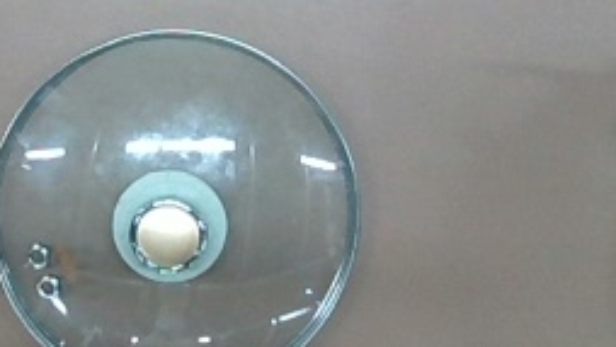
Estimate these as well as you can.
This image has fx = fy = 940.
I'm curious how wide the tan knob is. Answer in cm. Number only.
3.9

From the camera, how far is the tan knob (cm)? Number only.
55.7

